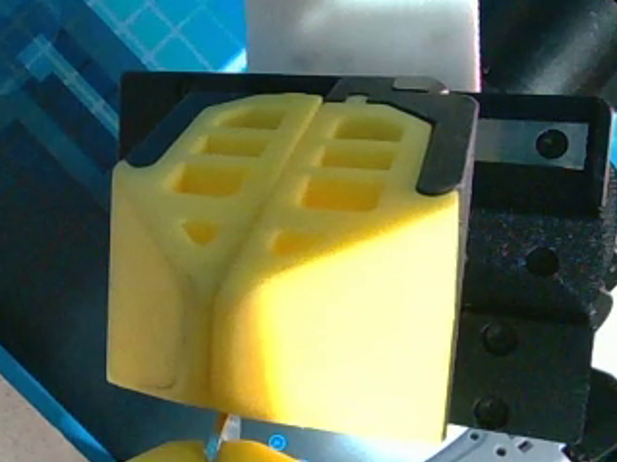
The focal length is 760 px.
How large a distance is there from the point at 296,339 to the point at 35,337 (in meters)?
0.711

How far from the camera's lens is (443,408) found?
4.09 inches

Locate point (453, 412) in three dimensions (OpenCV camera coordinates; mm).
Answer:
(29, 37, 159)

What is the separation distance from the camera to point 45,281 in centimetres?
72.9

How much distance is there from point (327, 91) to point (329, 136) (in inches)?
1.28

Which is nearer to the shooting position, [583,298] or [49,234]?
[583,298]

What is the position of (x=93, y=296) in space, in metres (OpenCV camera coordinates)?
(-0.215, 0.066, 0.737)

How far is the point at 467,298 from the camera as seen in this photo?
0.157 meters

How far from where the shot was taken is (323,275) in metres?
0.088

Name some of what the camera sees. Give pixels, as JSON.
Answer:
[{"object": "key", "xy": [223, 430]}]

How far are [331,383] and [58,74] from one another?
67.6 centimetres

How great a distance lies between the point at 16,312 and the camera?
0.730 m

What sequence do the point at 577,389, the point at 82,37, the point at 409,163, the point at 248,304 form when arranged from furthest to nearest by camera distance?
the point at 82,37
the point at 577,389
the point at 409,163
the point at 248,304

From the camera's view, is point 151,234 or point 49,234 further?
point 49,234

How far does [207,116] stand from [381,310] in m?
0.051

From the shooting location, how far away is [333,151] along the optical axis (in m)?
0.115

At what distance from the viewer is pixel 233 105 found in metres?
0.131

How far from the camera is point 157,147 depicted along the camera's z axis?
0.383ft
